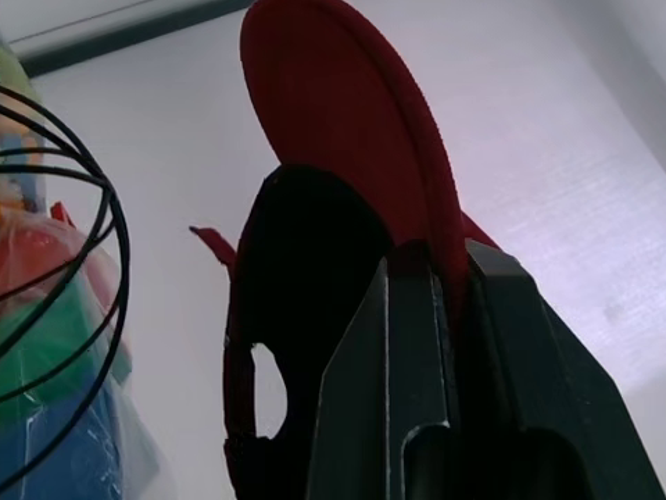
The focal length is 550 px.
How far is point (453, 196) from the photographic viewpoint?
7.7cm

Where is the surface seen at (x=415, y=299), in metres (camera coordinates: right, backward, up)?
(0.011, -0.073, -0.006)

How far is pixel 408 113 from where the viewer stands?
0.08m

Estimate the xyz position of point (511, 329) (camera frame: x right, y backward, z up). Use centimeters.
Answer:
(2.2, -6.7, -1.0)

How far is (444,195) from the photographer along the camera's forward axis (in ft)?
0.25

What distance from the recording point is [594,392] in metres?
0.06

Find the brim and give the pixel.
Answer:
(339,118)

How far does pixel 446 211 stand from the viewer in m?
0.08

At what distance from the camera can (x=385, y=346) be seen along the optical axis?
6.8 cm

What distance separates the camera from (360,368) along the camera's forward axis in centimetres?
6.7

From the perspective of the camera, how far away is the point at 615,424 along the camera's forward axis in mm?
61
